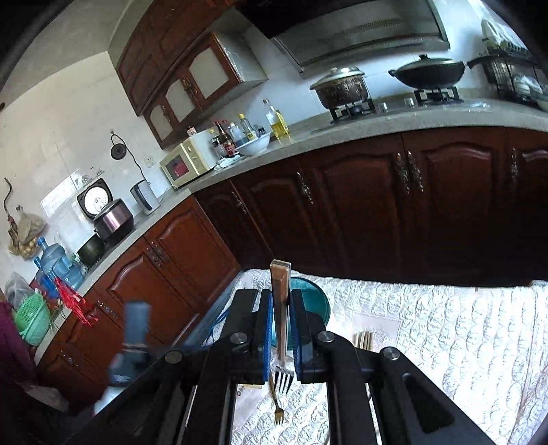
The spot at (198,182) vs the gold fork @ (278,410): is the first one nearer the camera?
No

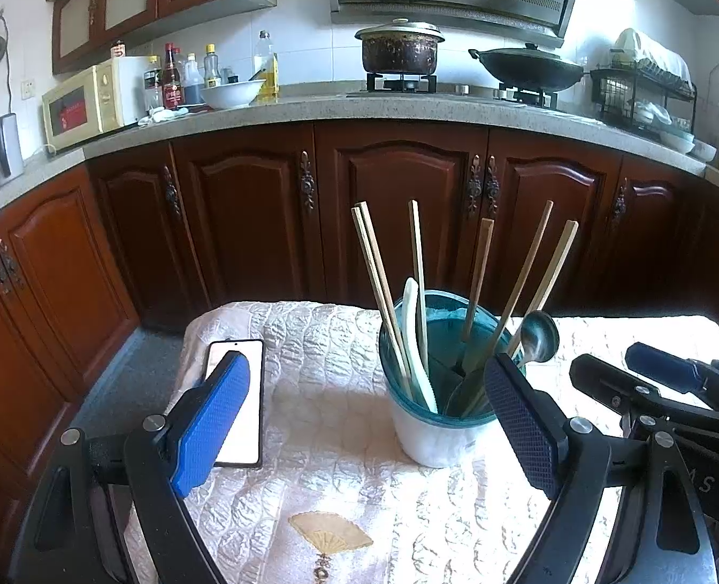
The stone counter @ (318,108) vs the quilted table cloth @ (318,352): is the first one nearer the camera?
No

